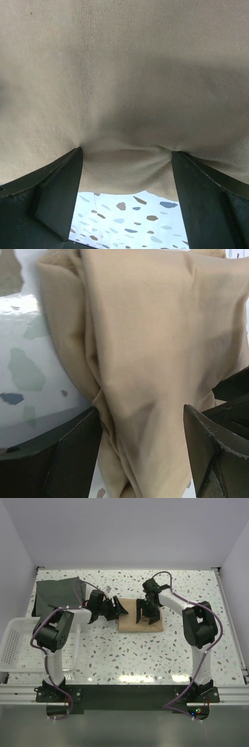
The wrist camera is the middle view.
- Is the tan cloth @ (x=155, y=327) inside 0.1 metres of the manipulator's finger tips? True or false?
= true
